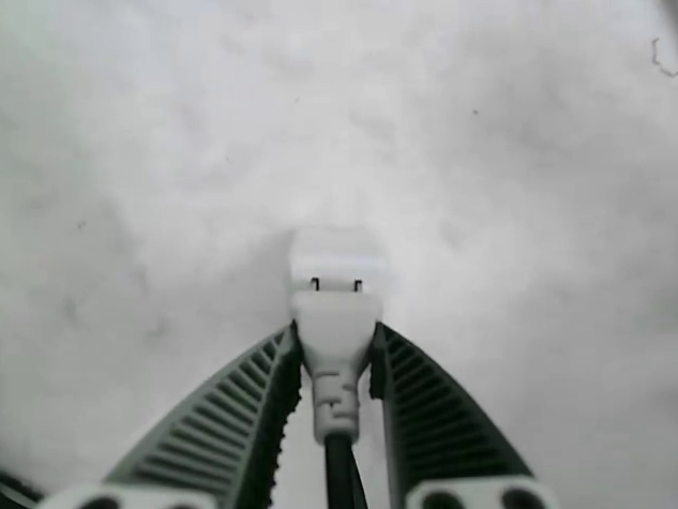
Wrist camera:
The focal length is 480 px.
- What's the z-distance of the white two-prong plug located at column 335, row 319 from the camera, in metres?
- 0.125 metres.
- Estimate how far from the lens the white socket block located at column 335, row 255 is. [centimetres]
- 14.0 centimetres.
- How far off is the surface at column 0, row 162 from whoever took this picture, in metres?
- 0.142 metres.
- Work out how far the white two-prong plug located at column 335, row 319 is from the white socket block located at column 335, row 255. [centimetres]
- 2.2 centimetres.
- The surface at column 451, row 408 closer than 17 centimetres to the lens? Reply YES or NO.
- YES.
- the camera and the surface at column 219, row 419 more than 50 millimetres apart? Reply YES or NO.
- YES.
